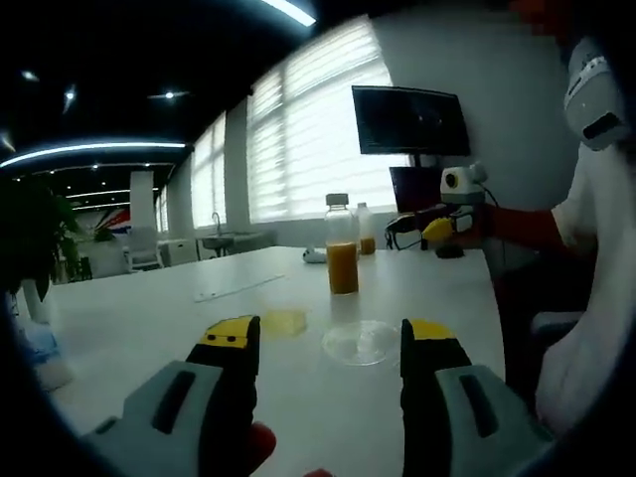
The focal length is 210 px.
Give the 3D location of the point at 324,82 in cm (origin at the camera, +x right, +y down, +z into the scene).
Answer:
(-0.6, -132.0, 155.3)

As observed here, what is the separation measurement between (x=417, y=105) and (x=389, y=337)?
109.2 cm

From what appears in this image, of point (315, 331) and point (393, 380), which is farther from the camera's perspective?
point (315, 331)

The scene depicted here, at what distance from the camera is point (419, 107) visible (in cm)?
88.6

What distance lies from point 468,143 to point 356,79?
3.397ft

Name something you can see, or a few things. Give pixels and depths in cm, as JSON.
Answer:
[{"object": "lidded Petri dish", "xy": [362, 341], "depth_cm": 26.5}, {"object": "bottle", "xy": [341, 257], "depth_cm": 45.0}]

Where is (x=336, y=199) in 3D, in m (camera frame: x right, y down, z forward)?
(0.024, -0.066, 0.440)

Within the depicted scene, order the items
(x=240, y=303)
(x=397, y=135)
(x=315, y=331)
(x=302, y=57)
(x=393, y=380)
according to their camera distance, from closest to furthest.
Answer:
1. (x=393, y=380)
2. (x=315, y=331)
3. (x=240, y=303)
4. (x=397, y=135)
5. (x=302, y=57)

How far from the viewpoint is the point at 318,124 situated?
1642 mm

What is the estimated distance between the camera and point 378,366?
20.6 cm

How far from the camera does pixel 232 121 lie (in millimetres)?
2511

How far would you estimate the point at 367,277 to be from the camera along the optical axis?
553 mm

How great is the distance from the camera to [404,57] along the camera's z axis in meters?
1.040

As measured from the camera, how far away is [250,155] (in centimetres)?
224.3

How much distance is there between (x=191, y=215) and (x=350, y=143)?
3731mm

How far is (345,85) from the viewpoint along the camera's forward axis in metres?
1.438

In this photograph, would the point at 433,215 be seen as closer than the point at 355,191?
Yes

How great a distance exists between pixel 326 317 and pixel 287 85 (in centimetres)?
227.3
